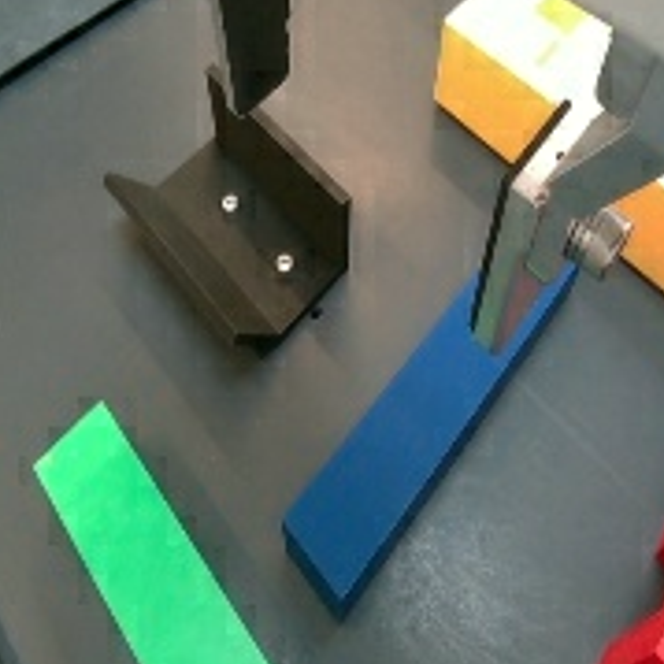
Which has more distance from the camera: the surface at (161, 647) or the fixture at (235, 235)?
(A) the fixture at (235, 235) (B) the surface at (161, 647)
A
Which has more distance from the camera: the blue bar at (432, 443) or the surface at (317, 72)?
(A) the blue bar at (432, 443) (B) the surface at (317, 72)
B
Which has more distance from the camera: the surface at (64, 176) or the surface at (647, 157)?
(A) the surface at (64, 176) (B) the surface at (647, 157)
A
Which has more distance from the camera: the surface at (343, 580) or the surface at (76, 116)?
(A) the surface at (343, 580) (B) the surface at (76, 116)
B
